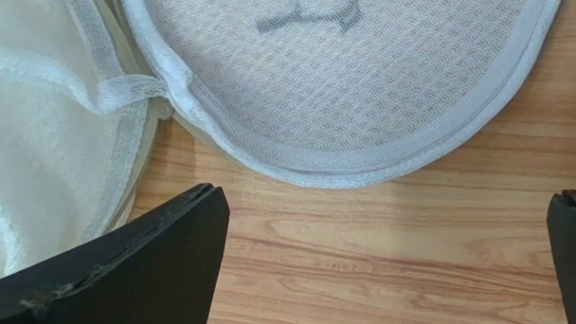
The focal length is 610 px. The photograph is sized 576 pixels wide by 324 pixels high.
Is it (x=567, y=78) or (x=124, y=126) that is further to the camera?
(x=124, y=126)

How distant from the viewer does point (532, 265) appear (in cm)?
19.8

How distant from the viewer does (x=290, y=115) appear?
0.221 metres

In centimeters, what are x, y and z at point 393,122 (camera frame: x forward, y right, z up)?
(20.6, 3.7, 1.3)

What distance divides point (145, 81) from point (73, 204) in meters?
0.047

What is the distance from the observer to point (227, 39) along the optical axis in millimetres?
225

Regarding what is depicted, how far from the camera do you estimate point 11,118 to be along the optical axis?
19.4cm

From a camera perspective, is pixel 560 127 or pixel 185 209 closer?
pixel 185 209

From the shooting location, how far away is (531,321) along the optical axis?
0.662ft

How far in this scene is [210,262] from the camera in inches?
5.85

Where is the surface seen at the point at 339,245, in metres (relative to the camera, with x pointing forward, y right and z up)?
(0.224, 0.020, -0.030)

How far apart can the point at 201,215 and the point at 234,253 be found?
105mm

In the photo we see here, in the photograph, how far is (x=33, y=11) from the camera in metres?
0.213

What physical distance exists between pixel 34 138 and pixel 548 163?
160mm

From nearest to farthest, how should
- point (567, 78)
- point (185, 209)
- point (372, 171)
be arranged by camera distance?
point (185, 209) → point (567, 78) → point (372, 171)

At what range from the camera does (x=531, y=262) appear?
0.198 meters

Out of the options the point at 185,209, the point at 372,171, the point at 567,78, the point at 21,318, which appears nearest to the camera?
the point at 21,318

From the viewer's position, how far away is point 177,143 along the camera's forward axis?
9.54 inches

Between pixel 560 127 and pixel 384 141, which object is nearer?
pixel 560 127

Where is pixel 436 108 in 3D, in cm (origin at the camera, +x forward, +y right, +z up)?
(20.0, 5.0, 1.8)

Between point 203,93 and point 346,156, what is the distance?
5.6cm

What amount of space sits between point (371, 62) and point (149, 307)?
0.403 ft
